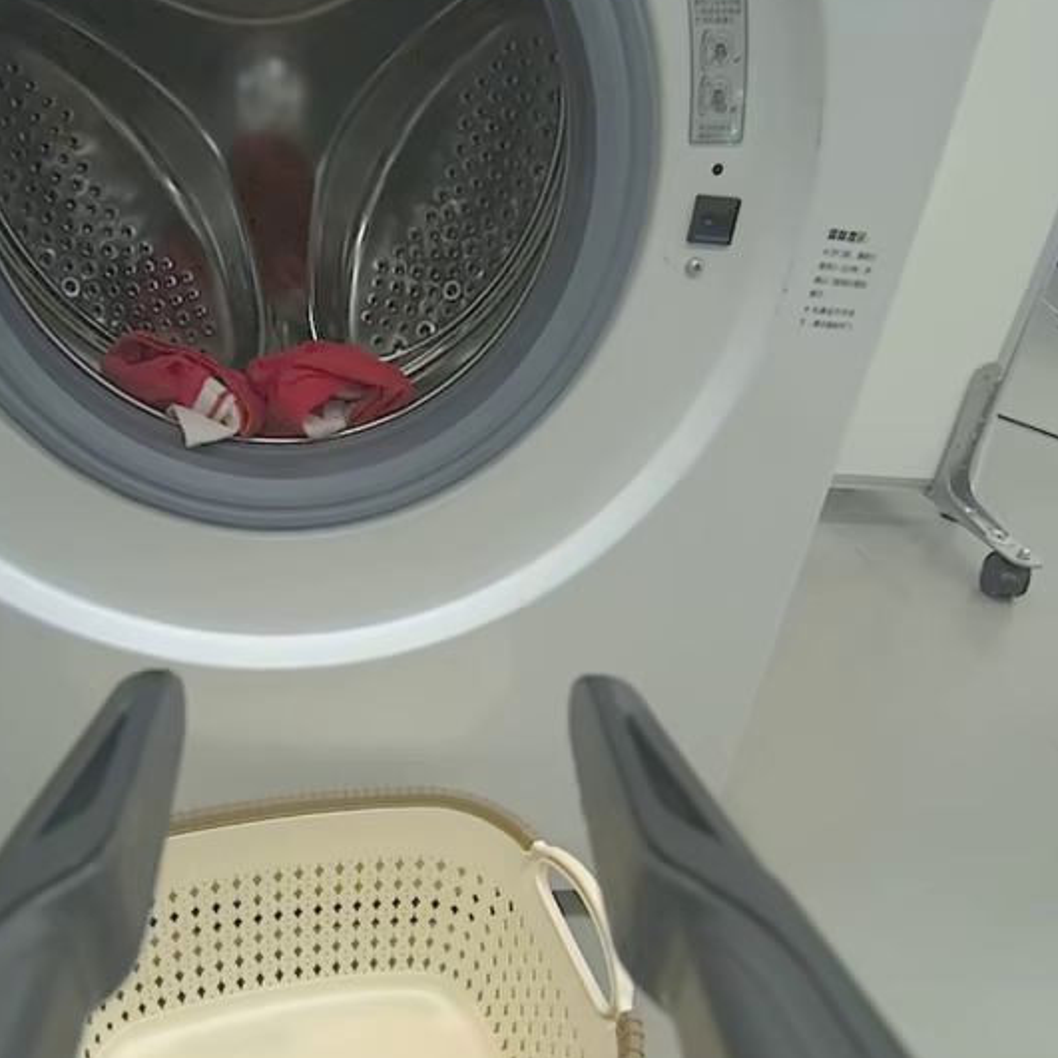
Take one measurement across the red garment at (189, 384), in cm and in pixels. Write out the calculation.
Physical span ≈ 9.1 cm
Edges: (108, 355), (262, 411)
Span in the image = sqrt((262 - 108)^2 + (411 - 355)^2) = 164 px
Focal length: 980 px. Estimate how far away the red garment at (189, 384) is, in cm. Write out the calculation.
Distance from the camera = focal length * physical span / span in the image = 980 * 9.1 / 164 = 54.4 cm
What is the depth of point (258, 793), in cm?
53.9
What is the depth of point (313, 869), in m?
0.53
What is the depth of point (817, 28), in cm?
37.2
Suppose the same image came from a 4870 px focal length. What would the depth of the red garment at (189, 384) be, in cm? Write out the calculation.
Distance from the camera = focal length * physical span / span in the image = 4870 * 9.1 / 164 = 270.2 cm
